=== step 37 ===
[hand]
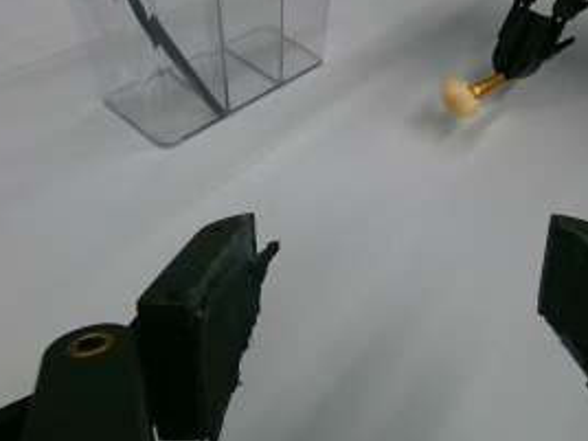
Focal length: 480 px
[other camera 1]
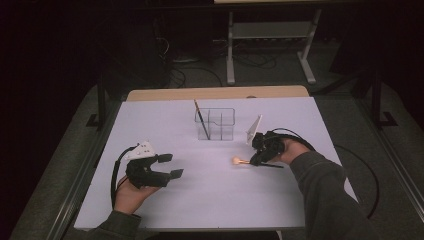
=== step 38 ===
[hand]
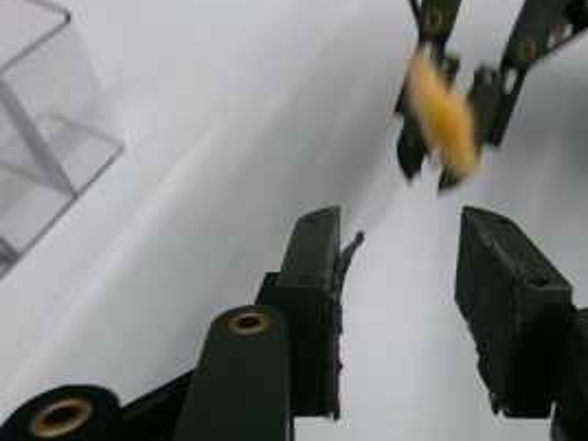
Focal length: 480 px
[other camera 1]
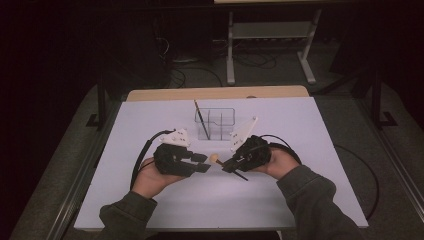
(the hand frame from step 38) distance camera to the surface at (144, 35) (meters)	0.346
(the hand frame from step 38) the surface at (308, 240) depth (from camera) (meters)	0.091
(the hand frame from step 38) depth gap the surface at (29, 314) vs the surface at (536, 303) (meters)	0.171
